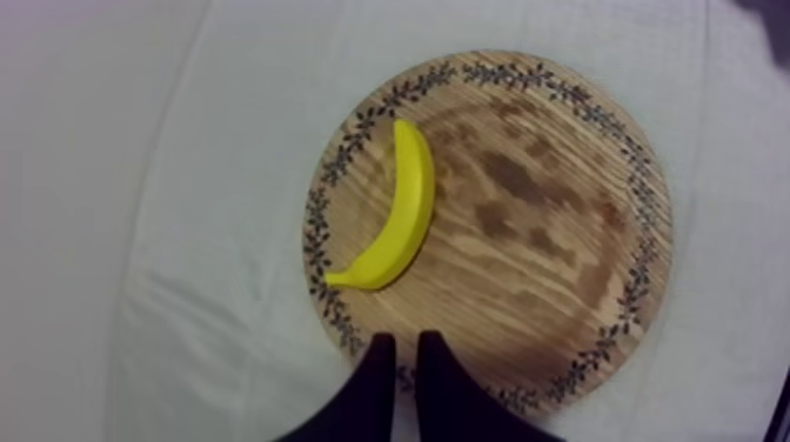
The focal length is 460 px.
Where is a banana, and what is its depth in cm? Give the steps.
Location: (385, 258)
Edge pixels: (360, 287), (426, 142)
Span in pixels = √((426 − 360)² + (287 − 142)²) = 159 px
Physical span ≈ 15.1 cm
Distance = focal length × physical span ÷ span in pixels = 460 × 15.1 ÷ 159 = 43.7 cm
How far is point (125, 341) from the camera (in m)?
0.52
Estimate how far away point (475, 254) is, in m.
0.41
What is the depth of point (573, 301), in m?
0.37
